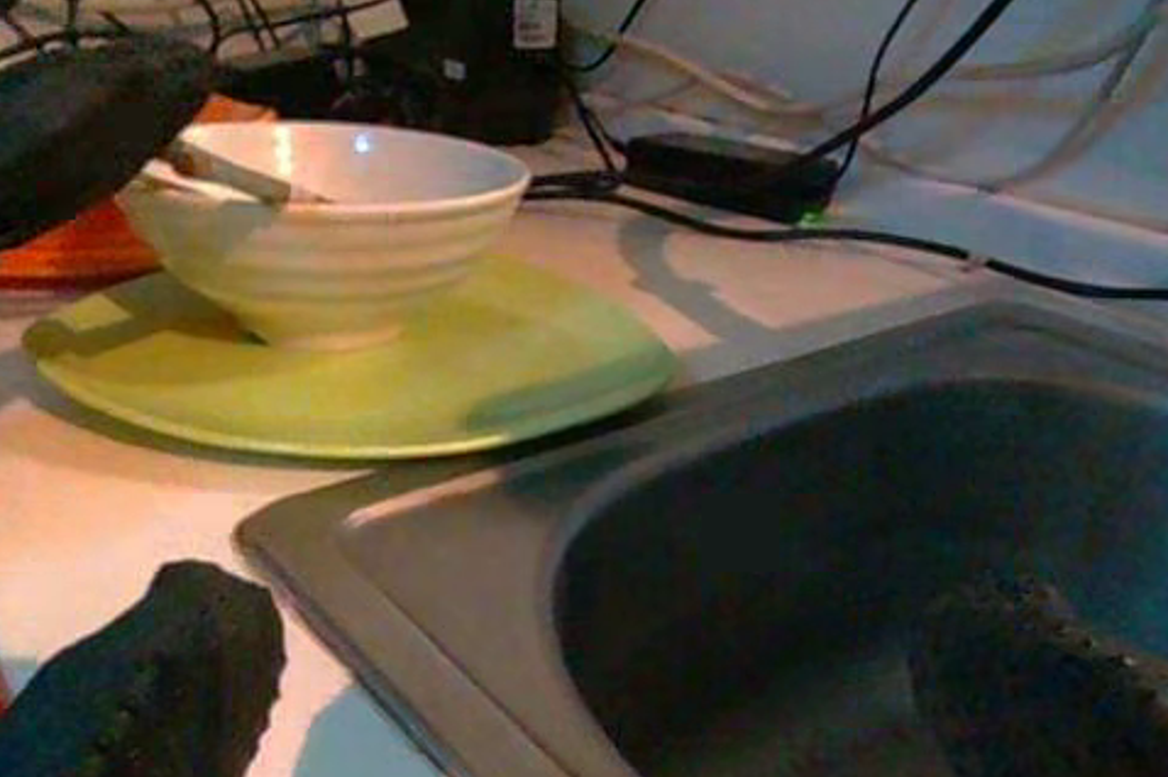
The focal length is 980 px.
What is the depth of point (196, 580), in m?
0.092
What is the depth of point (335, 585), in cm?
25.2
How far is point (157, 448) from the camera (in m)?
0.308
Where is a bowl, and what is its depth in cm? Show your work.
Location: (323, 218)
Endpoints: (126, 214), (486, 250)
Size in the image = sqrt((486 - 126)^2 + (250 - 214)^2) = 362 px
Actual size ≈ 11.9 cm
Depth = focal length * actual size / size in the image = 980 * 11.9 / 362 = 32.2 cm
